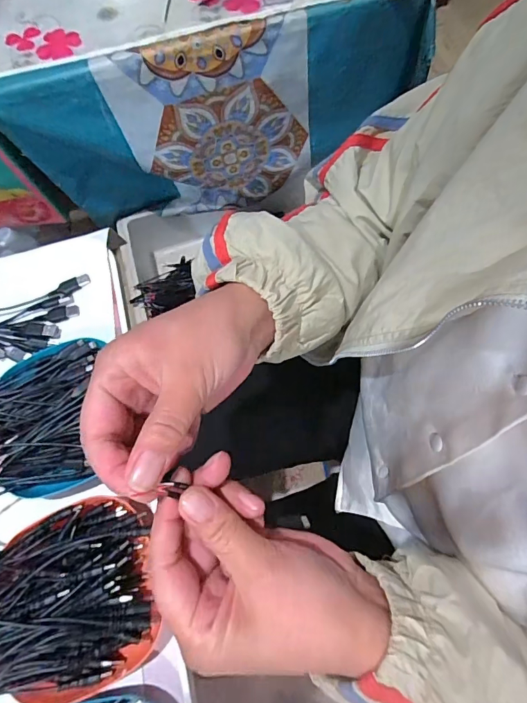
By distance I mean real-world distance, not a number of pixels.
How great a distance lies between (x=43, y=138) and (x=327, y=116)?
489 millimetres

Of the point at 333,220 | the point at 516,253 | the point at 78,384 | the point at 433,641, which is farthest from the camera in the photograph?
the point at 78,384

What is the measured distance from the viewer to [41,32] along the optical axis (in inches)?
23.43

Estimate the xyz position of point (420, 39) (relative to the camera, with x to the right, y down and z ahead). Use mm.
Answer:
(255, -507, 636)

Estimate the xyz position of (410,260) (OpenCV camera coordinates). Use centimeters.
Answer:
(9.2, -5.8, 25.7)

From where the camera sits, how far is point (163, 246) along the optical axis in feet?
3.45

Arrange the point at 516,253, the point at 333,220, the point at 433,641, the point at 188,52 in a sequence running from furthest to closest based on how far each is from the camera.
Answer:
the point at 188,52
the point at 333,220
the point at 433,641
the point at 516,253

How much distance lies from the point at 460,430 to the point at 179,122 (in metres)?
0.67

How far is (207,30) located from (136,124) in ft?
0.59

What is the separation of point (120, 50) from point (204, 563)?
673mm

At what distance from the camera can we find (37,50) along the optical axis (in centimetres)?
59.0

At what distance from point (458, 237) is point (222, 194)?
76.1cm

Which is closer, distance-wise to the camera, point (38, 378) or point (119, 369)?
point (119, 369)

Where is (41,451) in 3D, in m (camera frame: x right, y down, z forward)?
(-0.202, 0.089, 0.404)

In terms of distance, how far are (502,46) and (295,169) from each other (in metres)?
0.67

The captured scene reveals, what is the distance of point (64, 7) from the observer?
2.000 feet

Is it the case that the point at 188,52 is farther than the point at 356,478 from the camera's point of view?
Yes

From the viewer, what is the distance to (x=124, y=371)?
0.23 m

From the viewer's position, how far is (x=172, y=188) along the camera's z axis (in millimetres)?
895

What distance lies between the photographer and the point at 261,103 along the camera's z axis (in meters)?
0.70

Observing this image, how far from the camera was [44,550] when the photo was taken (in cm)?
37.5

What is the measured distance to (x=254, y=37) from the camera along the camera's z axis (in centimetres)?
59.1

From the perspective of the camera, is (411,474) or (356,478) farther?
(356,478)
